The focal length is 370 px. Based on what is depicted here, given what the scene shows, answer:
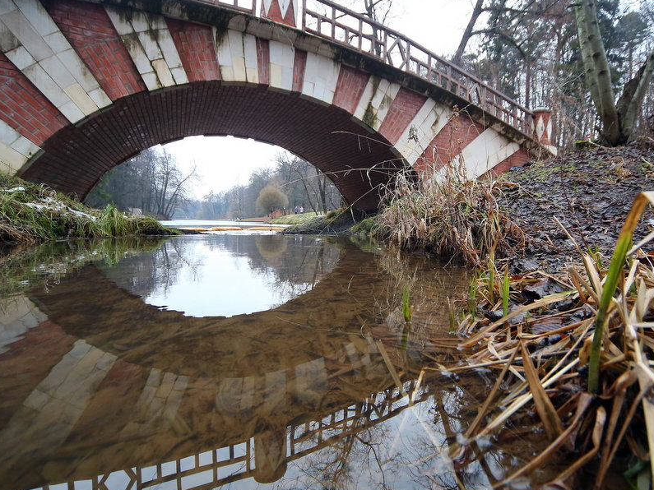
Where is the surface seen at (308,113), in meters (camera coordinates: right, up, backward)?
(-0.29, 2.56, -7.27)

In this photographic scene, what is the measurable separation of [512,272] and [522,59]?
519 inches

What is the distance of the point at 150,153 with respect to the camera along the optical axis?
1389 inches

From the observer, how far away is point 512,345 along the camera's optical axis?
3.14 ft

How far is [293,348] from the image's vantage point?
46.2 inches

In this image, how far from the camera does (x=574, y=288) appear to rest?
116 centimetres

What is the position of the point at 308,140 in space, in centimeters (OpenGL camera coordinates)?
(-34, 248, -888)

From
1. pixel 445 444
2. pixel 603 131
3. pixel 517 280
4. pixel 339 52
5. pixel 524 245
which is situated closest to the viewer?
pixel 445 444

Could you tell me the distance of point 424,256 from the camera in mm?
3400

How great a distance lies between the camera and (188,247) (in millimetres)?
4783

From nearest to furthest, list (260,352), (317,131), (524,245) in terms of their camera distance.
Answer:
(260,352) < (524,245) < (317,131)

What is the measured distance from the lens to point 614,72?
38.6 ft

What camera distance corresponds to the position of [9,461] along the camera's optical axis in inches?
27.4

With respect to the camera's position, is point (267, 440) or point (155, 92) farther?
point (155, 92)

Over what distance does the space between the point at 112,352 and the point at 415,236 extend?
9.97 ft

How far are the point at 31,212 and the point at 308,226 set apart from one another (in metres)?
5.64

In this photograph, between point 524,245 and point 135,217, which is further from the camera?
point 135,217

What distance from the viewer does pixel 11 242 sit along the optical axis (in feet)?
14.4

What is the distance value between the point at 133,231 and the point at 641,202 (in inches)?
292

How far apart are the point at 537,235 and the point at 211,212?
86098mm

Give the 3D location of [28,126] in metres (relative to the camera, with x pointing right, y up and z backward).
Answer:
(-3.62, 1.48, -5.16)

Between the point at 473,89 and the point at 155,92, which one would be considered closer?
the point at 155,92

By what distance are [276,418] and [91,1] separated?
248 inches
